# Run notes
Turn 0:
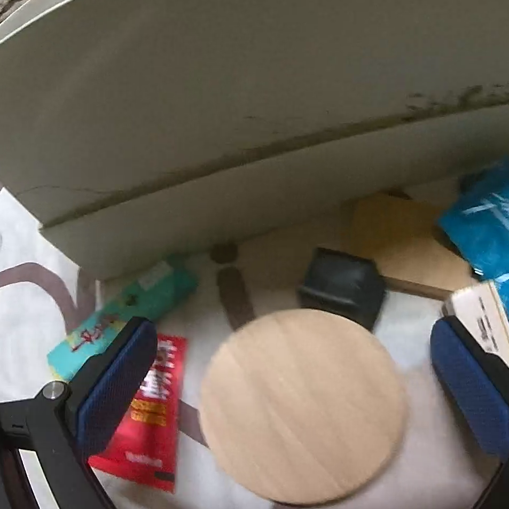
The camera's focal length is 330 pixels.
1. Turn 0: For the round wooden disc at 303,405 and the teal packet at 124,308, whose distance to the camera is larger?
The teal packet.
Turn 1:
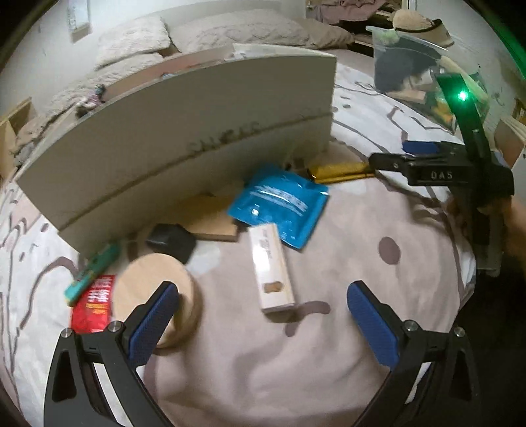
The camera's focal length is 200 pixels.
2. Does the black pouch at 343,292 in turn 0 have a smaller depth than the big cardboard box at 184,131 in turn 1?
Yes.
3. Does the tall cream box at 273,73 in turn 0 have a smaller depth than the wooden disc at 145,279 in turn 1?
Yes.
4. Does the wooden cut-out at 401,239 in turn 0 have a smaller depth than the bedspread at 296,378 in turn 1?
No.
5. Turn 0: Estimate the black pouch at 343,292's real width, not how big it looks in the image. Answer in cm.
About 2.2 cm.
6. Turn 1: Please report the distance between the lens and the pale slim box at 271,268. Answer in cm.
About 11.7 cm.
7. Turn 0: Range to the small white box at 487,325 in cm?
About 10.3 cm.
